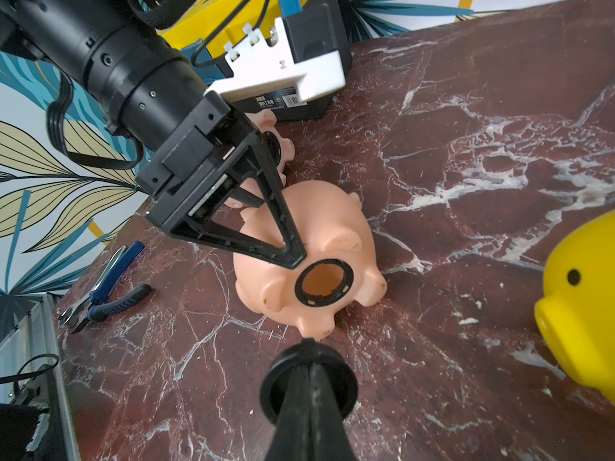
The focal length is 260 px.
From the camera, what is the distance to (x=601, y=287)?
0.355 feet

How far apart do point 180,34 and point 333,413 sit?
1.659ft

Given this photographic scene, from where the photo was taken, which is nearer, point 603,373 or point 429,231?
point 603,373

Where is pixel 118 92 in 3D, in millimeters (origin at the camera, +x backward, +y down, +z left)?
(-145, -73, 107)

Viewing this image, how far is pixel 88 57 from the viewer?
13.8 cm

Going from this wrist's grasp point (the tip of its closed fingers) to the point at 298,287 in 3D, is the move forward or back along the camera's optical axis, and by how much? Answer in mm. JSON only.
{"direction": "forward", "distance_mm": 92}

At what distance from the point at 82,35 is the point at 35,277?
2.004ft

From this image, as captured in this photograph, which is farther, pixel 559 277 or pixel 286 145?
pixel 286 145

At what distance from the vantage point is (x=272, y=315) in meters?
0.196

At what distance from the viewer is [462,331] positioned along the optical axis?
0.623 ft

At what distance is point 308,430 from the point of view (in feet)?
0.219

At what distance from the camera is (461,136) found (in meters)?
0.277

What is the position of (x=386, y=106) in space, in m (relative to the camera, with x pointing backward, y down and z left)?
(-0.359, -0.161, -0.110)

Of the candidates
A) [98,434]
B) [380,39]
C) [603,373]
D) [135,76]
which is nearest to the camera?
[603,373]

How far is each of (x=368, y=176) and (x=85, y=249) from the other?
24.75 inches

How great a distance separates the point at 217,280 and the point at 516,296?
0.996 ft

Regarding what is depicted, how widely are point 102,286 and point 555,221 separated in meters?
0.578

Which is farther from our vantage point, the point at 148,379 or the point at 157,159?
the point at 148,379

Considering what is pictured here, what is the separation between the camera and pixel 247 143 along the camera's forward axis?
4.94 inches

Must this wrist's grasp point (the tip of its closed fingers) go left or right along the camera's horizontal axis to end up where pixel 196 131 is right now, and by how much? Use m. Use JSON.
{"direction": "left", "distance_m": 0.059}

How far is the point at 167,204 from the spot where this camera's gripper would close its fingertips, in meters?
0.100

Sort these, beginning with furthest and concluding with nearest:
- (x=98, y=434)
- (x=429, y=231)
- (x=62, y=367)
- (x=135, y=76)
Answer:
(x=62, y=367) → (x=98, y=434) → (x=429, y=231) → (x=135, y=76)

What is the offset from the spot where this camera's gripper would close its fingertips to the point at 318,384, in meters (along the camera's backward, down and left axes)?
(0.015, -0.005, -0.003)

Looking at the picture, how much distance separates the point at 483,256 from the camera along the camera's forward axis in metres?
0.208

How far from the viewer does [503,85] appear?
0.939 feet

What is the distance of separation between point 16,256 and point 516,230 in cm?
78.4

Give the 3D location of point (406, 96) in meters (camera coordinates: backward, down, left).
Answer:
(-0.351, -0.170, -0.135)
